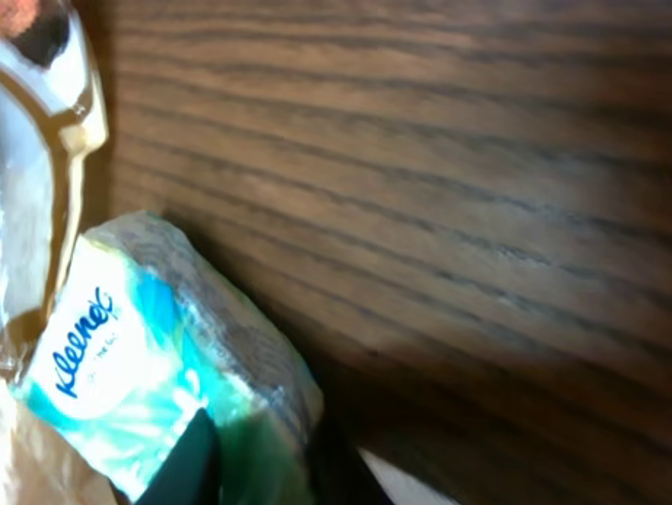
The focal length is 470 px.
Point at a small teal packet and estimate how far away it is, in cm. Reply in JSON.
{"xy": [159, 349], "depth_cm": 9.1}
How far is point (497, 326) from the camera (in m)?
0.080
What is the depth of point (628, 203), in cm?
6.7
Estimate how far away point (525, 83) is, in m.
0.072
